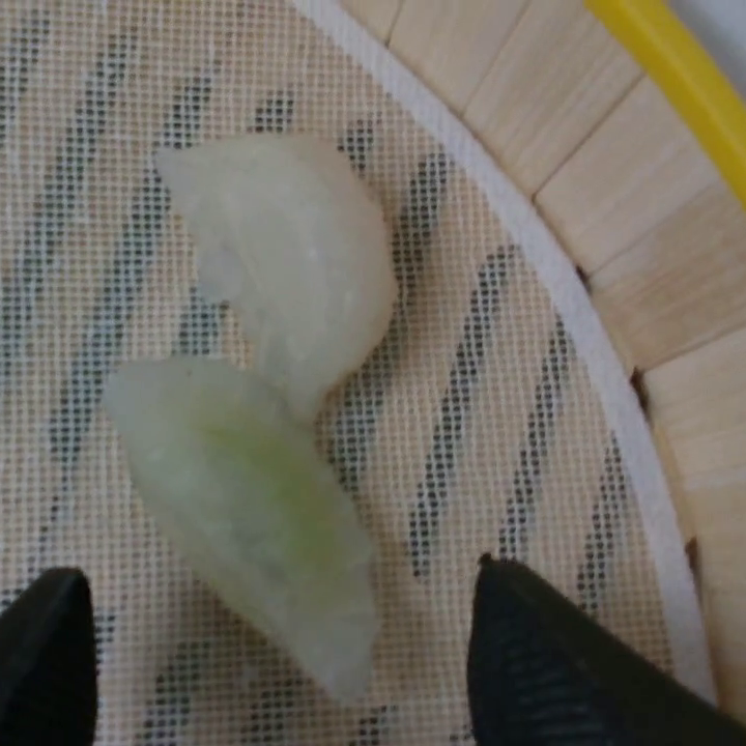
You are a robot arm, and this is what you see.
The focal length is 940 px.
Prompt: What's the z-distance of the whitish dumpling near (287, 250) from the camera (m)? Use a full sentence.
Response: From where the picture was taken, the whitish dumpling near (287, 250) is about 0.142 m away.

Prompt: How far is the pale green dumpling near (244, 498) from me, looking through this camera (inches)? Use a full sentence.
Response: The pale green dumpling near (244, 498) has a depth from the camera of 5.3 in.

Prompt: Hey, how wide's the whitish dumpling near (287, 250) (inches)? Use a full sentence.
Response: The true width of the whitish dumpling near (287, 250) is 1.2 in.

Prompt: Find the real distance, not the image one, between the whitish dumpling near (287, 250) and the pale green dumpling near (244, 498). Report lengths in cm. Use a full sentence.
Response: The straight-line distance between the whitish dumpling near (287, 250) and the pale green dumpling near (244, 498) is 3.8 cm.

